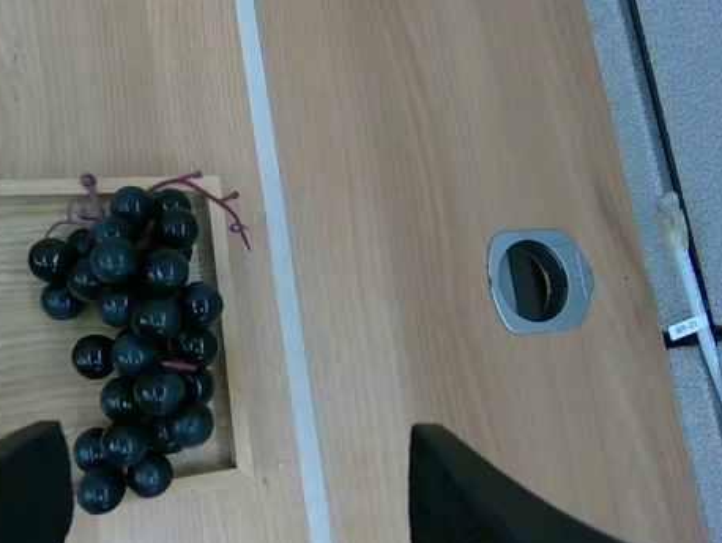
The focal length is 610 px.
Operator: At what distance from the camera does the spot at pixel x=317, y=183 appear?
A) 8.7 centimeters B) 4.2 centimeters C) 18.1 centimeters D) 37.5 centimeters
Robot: D) 37.5 centimeters
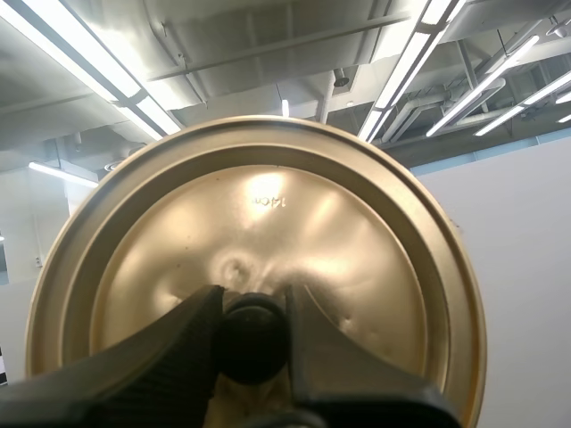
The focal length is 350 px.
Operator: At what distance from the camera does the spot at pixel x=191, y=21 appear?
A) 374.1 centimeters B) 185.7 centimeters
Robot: B) 185.7 centimeters
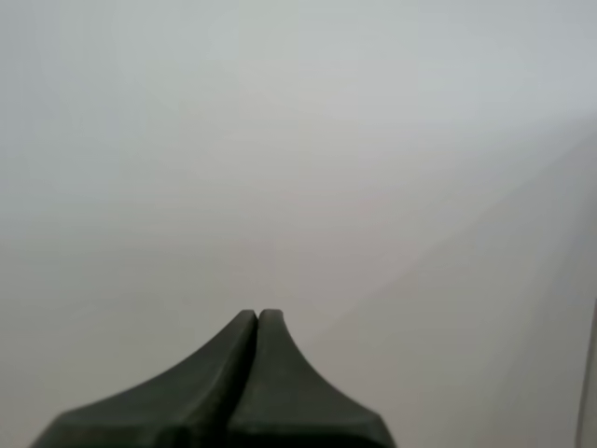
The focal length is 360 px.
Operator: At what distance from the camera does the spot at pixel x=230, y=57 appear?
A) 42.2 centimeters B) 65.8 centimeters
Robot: A) 42.2 centimeters
